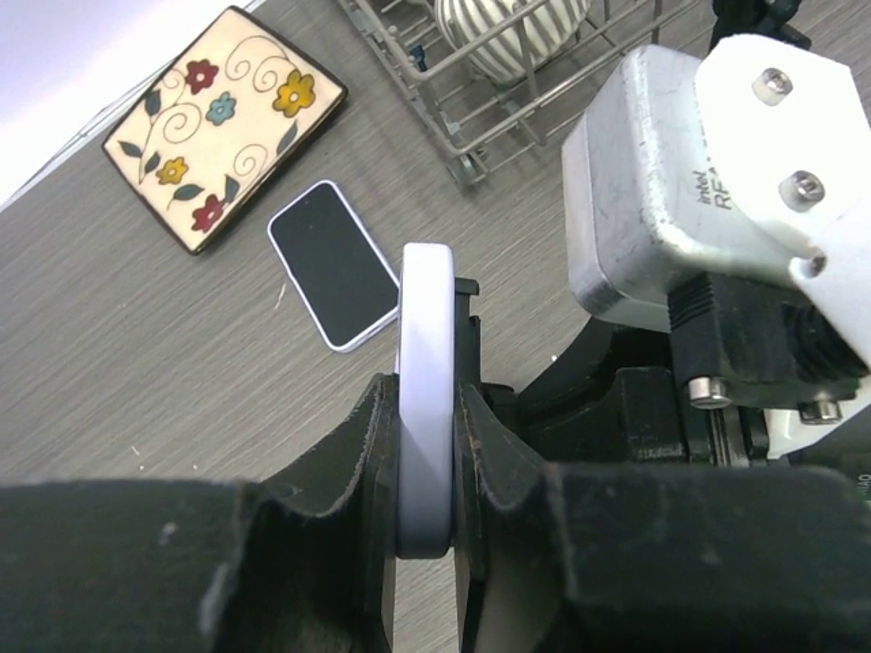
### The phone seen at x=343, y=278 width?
2.9 inches

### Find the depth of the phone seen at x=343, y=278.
17.1 inches

